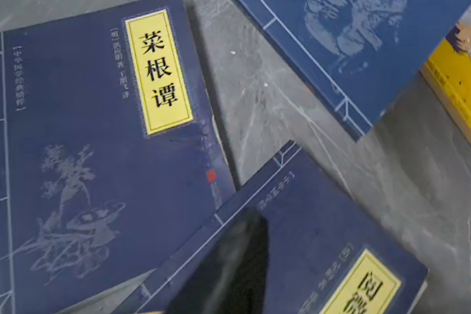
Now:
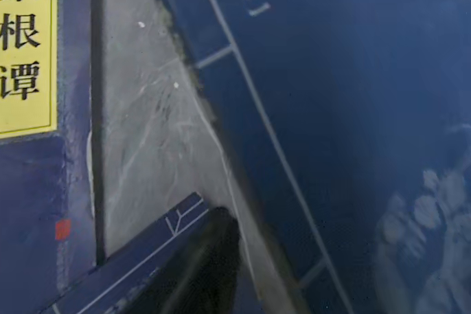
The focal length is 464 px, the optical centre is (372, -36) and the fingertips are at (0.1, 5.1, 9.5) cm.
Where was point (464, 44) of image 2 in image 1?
out of view
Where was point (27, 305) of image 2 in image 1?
[200, 217]
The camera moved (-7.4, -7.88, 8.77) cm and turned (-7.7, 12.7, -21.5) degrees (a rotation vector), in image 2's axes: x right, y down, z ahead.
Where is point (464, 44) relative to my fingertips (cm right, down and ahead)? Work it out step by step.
Match in image 1: out of view, so can't triangulate
Depth by eye ≈ 14.0 cm
Right of the camera = (x − centre x) × depth / focal length = (464 − 372) × 14.0 / 464 = 2.8 cm
Down from the camera = (y − centre y) × depth / focal length = (44 − (-36)) × 14.0 / 464 = 2.4 cm
Offset = (right, down, depth) − fingertips = (2.8, 2.4, 14.0) − (0.1, 5.1, 9.5) = (2.7, -2.7, 4.5) cm
Is that point where the fingertips would close? no
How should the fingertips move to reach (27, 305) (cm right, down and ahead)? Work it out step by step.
Match in image 1: (200, 217)
Lens distortion: small
Without the rotation = (200, 217) rotated by (7.7, -12.7, 21.5) degrees = (6, 66)
Disparity in y = 66 − 305 = -239 px
Pixels from centre = 66 − (-36) = 102 px
Depth = (focal length × move down − pixels from centre × move ahead) / disparity = (464 × (-7.88) − 102 × 8.77) / (-239) = (-3656.32 − 894.54) / (-239) = -4550.86 / (-239) = 19.0 cm
Right of the camera ≈ -14.2 cm
Down from the camera ≈ 13.1 cm
Offset = (right, down, depth) − fingertips = (-14.2, 13.1, 19.0) − (0.1, 5.1, 9.5) = (-14.3, 8.0, 9.5) cm
Is that point where the fingertips would close? no
